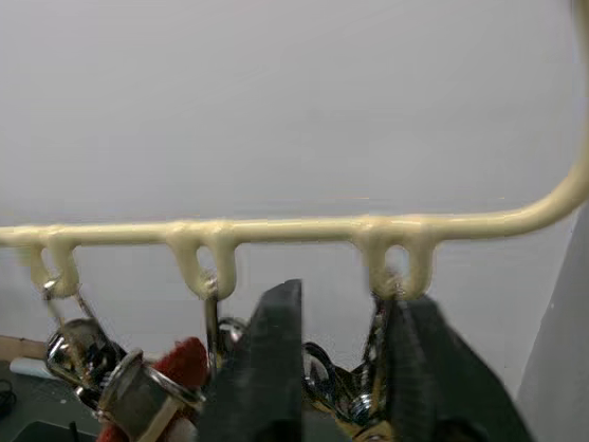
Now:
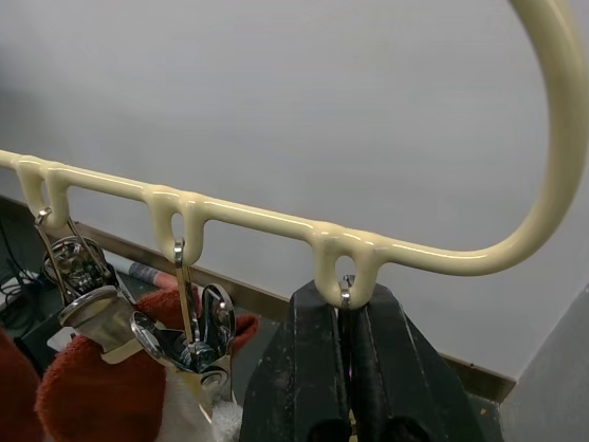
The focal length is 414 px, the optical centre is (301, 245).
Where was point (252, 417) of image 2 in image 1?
on the gripper
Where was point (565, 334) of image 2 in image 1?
[544, 353]
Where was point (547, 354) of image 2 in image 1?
[533, 377]
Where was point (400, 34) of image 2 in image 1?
[325, 100]
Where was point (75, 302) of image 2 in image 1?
moved
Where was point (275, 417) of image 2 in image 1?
on the gripper
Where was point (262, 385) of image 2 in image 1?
on the gripper
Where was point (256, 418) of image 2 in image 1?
on the gripper
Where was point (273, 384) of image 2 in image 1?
on the gripper
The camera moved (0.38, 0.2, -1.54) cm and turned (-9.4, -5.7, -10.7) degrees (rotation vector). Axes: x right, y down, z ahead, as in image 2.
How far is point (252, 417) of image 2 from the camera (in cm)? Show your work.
In image 1: it moves with the camera, so can't triangulate
Depth by eye ≈ 6.3 cm
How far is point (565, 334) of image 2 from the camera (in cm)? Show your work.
In image 1: (544, 353)
Lens distortion: small
Without the rotation = (544, 353) rotated by (9.4, 5.7, 10.7) degrees = (573, 335)
Parallax in x = 573 − 565 = 8 px, too small to triangulate
Depth by eye ≈ 83.5 cm
